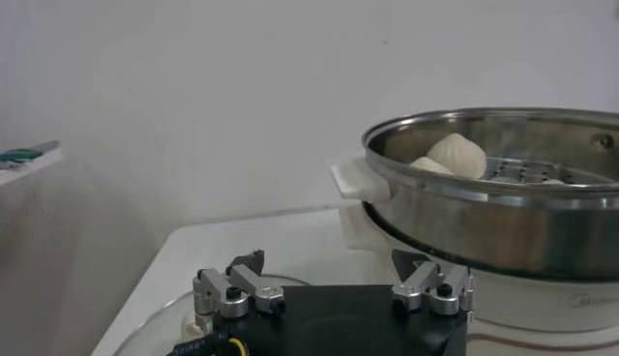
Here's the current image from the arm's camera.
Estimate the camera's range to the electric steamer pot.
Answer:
21 cm
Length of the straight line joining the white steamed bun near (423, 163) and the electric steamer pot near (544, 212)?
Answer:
15 cm
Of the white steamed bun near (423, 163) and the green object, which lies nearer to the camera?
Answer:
the white steamed bun
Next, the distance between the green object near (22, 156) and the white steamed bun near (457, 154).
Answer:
59 cm
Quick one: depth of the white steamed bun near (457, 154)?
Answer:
40 cm
